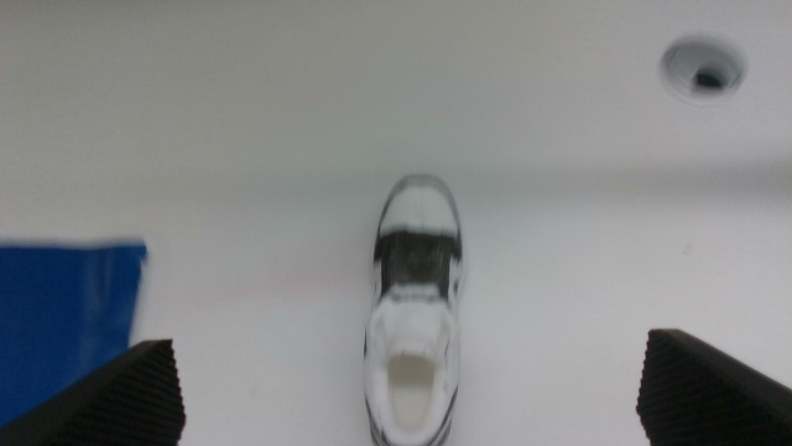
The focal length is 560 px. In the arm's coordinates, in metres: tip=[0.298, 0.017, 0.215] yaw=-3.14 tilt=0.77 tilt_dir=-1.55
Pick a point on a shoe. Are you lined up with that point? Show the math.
Shoe: at (416, 268)
Going straight down, the gripper lands at: (415, 428)
Offset right in the image ≈ 0.002 m
Offset up in the image ≈ 0.079 m
Image right, in the arm's axes = (cos(yaw), sin(yaw)) = (cos(-3.14), sin(-3.14)) = (-1.000, -0.002)
Image up, in the arm's axes = (-sin(yaw), cos(yaw)) = (0.002, -1.000)
Move = offset right × image right + offset up × image up = 0.002 × (-1.000, -0.002) + 0.079 × (0.002, -1.000) = (-0.002, -0.079) m
New position = tip + move = (0.298, 0.017) + (-0.002, -0.079) = (0.296, -0.062) m
Distance to move = √((-0.002)² + (-0.079)²) = 0.079 m
Lined up (within 0.02 m)? 0.079 ≥ 0.02, so no
